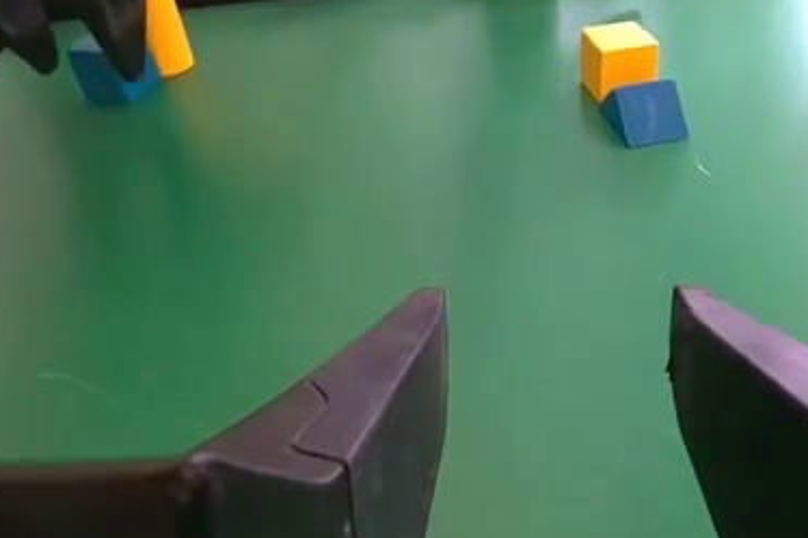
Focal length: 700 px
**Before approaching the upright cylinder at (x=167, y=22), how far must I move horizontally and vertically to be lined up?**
left by 20 cm, then up by 1 cm

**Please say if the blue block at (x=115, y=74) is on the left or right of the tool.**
left

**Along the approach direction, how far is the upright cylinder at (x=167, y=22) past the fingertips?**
30 cm

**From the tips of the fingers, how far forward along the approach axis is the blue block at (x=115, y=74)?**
27 cm

